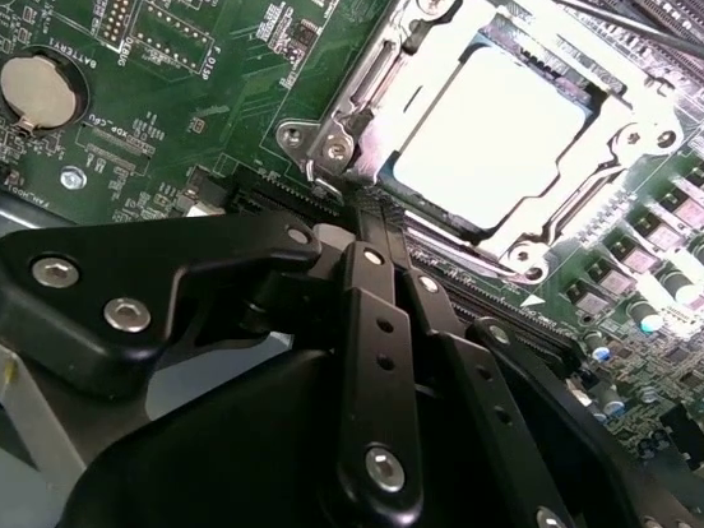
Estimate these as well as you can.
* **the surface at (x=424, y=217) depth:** 6.2 in
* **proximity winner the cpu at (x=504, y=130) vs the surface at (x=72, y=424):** the surface at (x=72, y=424)
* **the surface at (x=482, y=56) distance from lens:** 5.0 in
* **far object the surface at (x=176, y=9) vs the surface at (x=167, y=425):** the surface at (x=176, y=9)
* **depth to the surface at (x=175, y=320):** 3.0 in
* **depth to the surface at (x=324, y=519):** 2.4 in
